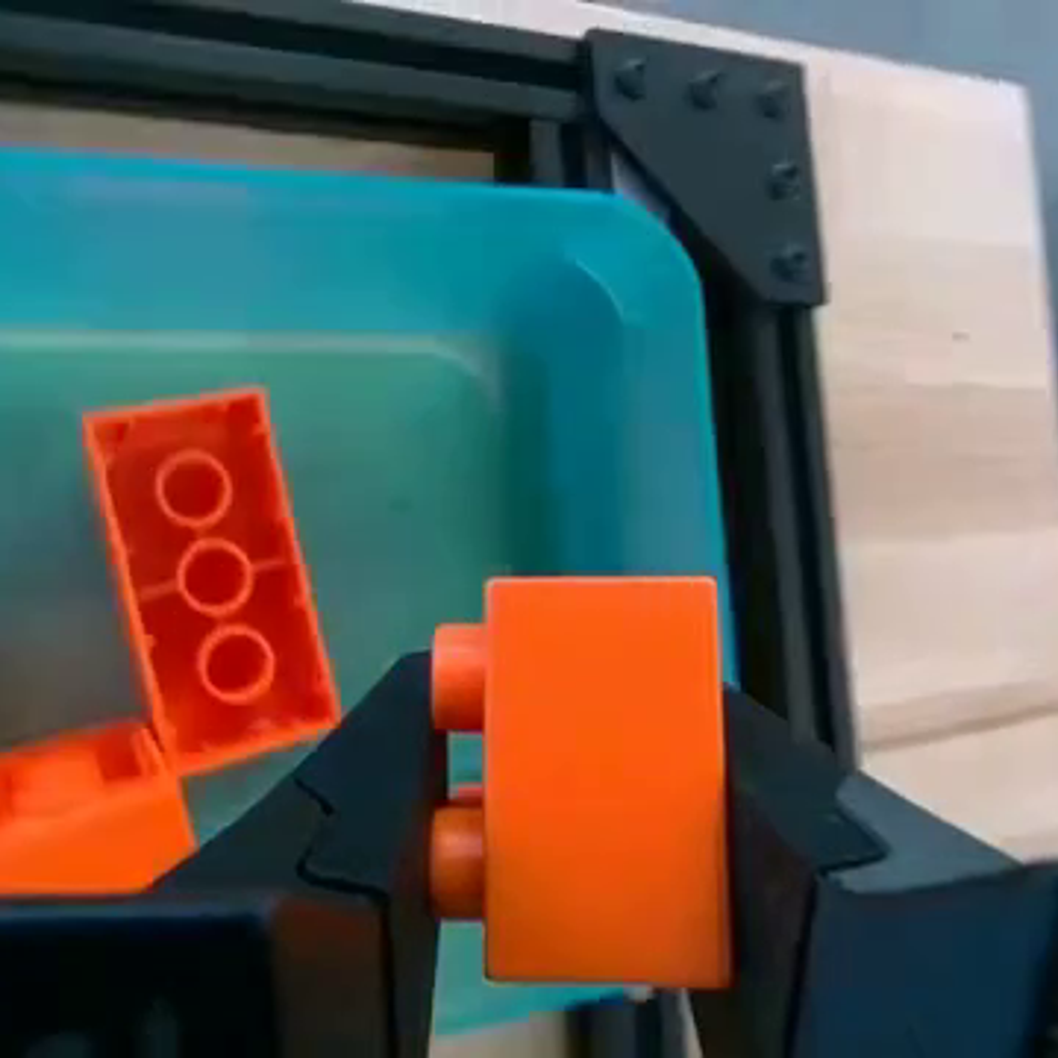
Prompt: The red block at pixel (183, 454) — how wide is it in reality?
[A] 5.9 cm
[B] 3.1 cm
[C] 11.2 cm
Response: [B] 3.1 cm

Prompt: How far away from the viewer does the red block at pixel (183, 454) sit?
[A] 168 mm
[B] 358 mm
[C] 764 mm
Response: [A] 168 mm

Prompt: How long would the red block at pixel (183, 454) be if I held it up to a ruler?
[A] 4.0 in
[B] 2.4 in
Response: [B] 2.4 in

